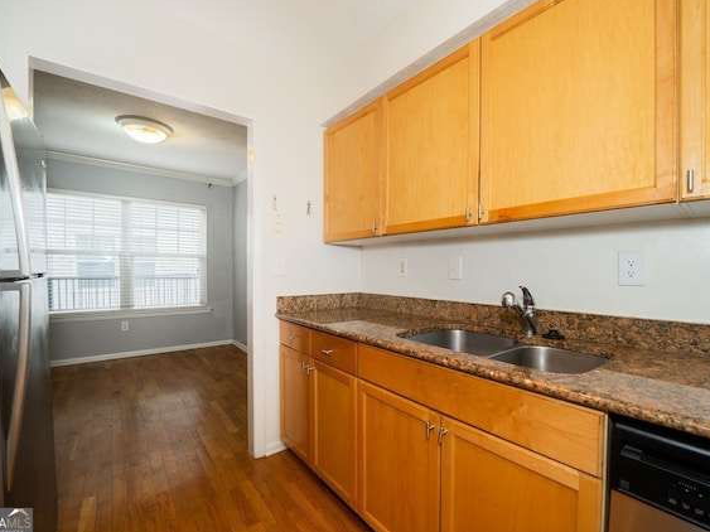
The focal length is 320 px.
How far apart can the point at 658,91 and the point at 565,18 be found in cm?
42

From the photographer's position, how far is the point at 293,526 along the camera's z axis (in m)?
1.50

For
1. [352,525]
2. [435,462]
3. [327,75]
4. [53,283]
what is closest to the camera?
[435,462]

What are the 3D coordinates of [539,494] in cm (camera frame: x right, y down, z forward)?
(50, 62, 87)

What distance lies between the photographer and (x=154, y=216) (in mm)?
4445

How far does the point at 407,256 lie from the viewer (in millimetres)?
2125

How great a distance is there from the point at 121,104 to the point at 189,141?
0.83 metres

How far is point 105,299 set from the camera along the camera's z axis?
420 centimetres

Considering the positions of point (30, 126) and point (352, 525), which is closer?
point (30, 126)

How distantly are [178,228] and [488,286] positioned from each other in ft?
14.5

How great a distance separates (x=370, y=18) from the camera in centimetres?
176

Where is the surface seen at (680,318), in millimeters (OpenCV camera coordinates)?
(1133, 182, 1111)

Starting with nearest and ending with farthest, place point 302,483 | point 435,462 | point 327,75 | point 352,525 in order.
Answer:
point 435,462
point 352,525
point 302,483
point 327,75

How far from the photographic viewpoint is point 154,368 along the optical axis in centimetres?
386

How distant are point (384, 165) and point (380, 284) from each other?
874 mm

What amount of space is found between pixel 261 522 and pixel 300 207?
178 cm

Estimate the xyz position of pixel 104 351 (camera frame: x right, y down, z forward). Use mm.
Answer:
(-3235, 1097, 4158)

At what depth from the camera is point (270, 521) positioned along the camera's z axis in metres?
1.53

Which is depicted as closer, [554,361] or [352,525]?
[554,361]

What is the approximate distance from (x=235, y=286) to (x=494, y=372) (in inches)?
184

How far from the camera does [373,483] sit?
139 centimetres

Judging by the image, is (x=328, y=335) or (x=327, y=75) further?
(x=327, y=75)

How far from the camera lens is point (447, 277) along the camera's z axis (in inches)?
73.9
